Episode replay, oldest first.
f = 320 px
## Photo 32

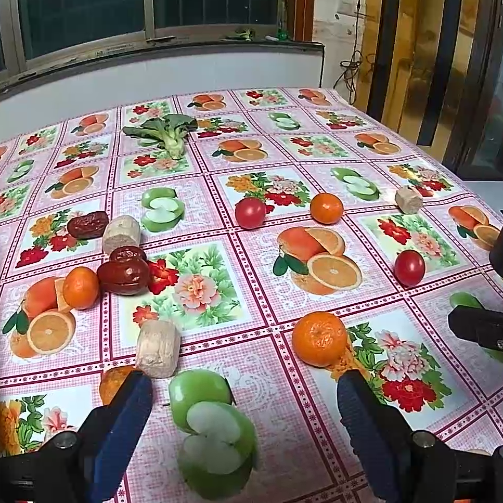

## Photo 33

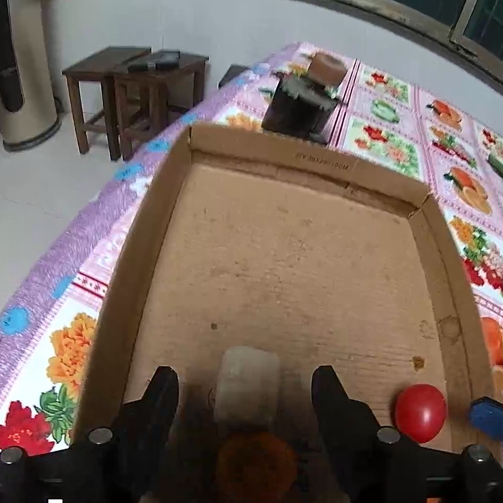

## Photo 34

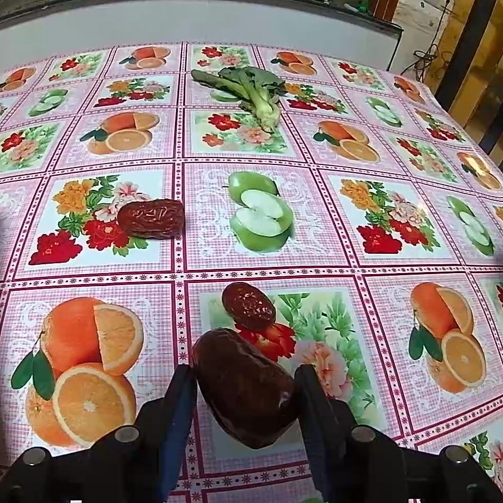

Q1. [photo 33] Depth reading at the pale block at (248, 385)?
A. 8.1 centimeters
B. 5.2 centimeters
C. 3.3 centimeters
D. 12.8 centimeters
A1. D.

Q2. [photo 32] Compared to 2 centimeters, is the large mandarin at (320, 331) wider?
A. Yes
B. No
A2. A.

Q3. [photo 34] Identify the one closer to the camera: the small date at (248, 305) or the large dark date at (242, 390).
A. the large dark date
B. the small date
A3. A.

